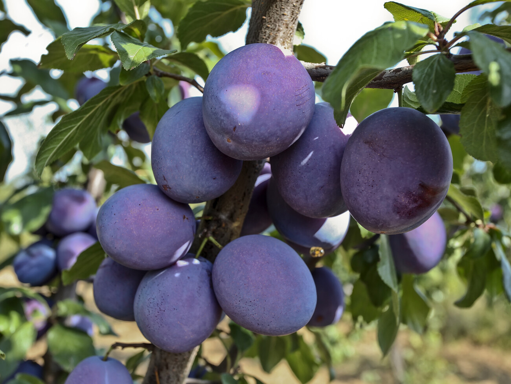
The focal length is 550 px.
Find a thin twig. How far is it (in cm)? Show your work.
Location: (177, 78)
Edges: (153, 69), (203, 87)
Apparent span = sqrt((203 - 153)^2 + (87 - 69)^2) = 53 px
Real span ≈ 2.8 cm
Distance = focal length * real span / apparent span = 550 * 2.8 / 53 = 29.1 cm
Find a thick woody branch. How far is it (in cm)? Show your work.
Location: (388, 75)
Edges: (311, 76), (478, 68)
Apparent span = sqrt((478 - 311)^2 + (76 - 68)^2) = 167 px
Real span ≈ 6.8 cm
Distance = focal length * real span / apparent span = 550 * 6.8 / 167 = 22.4 cm
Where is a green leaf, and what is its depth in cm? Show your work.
Location: (89, 123)
Edges: (35, 163), (143, 83)
Apparent span = sqrt((143 - 35)^2 + (163 - 83)^2) = 134 px
Real span ≈ 7.0 cm
Distance = focal length * real span / apparent span = 550 * 7.0 / 134 = 28.7 cm
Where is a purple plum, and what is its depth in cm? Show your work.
Location: (395, 170)
Edges: (377, 232), (413, 109)
Apparent span = sqrt((413 - 377)^2 + (232 - 109)^2) = 128 px
Real span ≈ 5.1 cm
Distance = focal length * real span / apparent span = 550 * 5.1 / 128 = 21.9 cm
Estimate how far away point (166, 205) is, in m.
0.25
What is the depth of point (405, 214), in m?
0.22
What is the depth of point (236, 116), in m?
0.22
